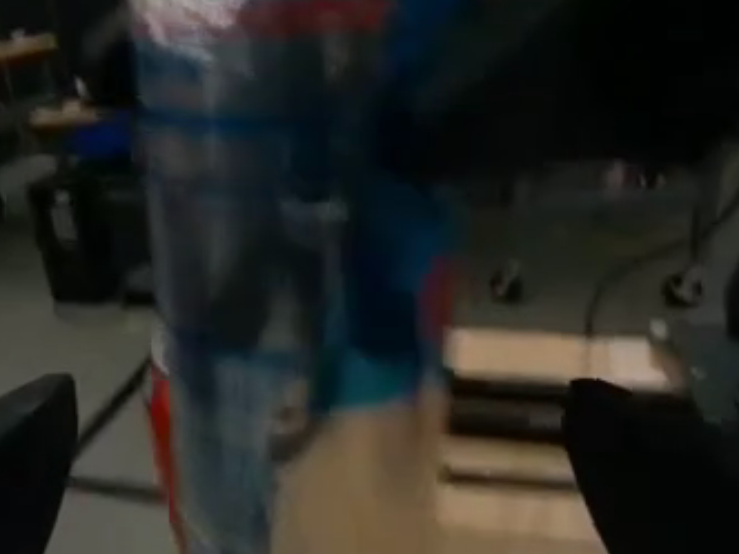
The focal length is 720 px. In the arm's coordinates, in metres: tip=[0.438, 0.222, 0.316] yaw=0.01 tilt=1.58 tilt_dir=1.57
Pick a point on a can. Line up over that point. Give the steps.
Can: at (292, 283)
Spot straight below the gripper: (329, 414)
Offset right in the picture ~ -0.003 m
Offset up in the picture ~ 0.000 m
Picture right, in the arm's axes = (cos(yaw), sin(yaw)) = (cos(0.01), sin(0.01)) = (1.000, 0.010)
Picture up, in the arm's axes = (-sin(yaw), cos(yaw)) = (-0.010, 1.000)
Move = offset right * picture right + offset up * picture up = -0.003 * (1.000, 0.010) + 0.000 * (-0.010, 1.000) = (-0.003, 0.000) m
Goal = tip + move = (0.438, 0.222) + (-0.003, 0.000) = (0.435, 0.222) m
Distance to move = sqrt((-0.003)**2 + 0.000**2) = 0.003 m
Lined up before moving (within 0.02 m)? 0.003 < 0.02, so yes
